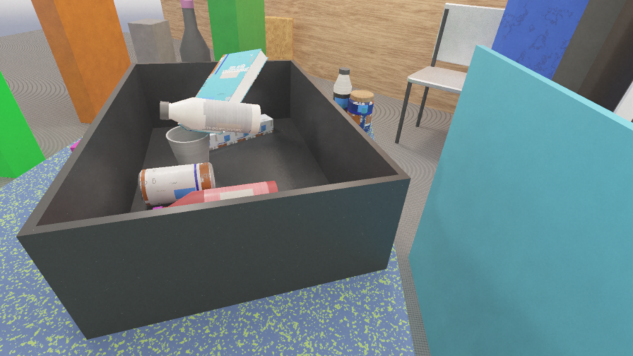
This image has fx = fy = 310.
Find the depth of the jar at (361, 108). (Unit: m)
Approximately 0.822 m.
Depth of the can at (174, 182) from the viewer (m)?
It's 0.537 m away.
Taking the cup at (190, 148) as the closer one, how much farther is the surface at (148, 88) (m)?
It's 0.148 m farther away.
Find the distance between the surface at (302, 287) and the camera. (Unit: m)
Its depth is about 0.437 m.
Give the 3D distance separating the surface at (148, 88) and the jar at (361, 108). (Unit: m)
0.546 m
Need to know the nearer one: the bottle at (213, 115) or the surface at (249, 35).
The bottle at (213, 115) is the nearer one.
From the camera, how far is the surface at (405, 220) (m)?
Roughly 1.490 m from the viewpoint.
The bottle at (213, 115) and the can at (174, 182): distance (m)?
approx 0.137 m
